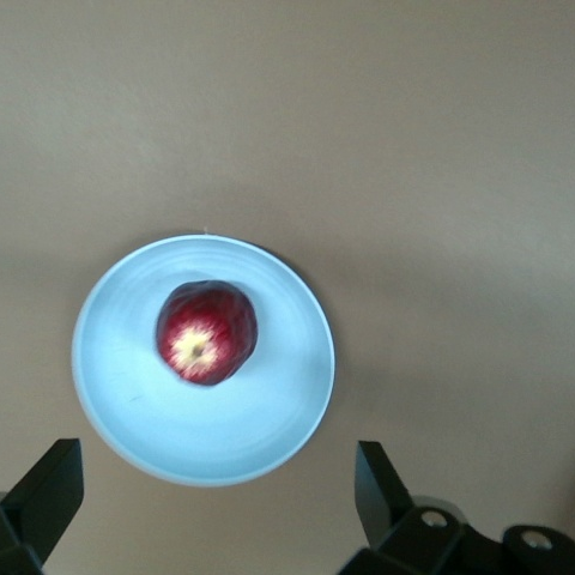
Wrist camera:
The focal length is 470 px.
(1) Left or right: where is the blue plate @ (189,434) relative to the jaws?
Solution: left
(2) In end-effector terms, how much left/right and up/down until the tool tip points at the dark red apple (cm)? Count left and down as positive.
Solution: 1.6, -3.1
(3) gripper pushed 20 cm where it points... still short of the dark red apple?
Solution: No.
(4) With 40 cm more along my pointing direction, would I still be short of the blue plate?
Solution: No.
